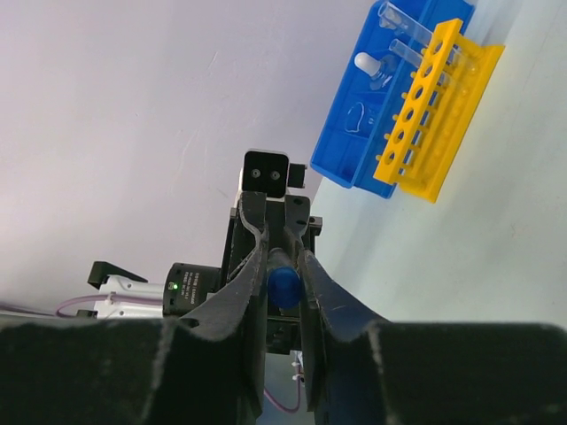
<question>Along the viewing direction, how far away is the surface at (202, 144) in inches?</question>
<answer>31.7</answer>
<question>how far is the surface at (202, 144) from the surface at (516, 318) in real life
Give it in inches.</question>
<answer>26.8</answer>
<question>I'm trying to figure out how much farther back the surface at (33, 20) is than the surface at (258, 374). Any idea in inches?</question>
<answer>22.4</answer>
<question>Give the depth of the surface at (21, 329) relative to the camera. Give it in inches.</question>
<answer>1.3</answer>
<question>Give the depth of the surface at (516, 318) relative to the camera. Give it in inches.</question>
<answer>14.6</answer>
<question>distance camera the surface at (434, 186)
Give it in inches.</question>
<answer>20.5</answer>
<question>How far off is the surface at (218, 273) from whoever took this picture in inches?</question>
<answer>13.6</answer>
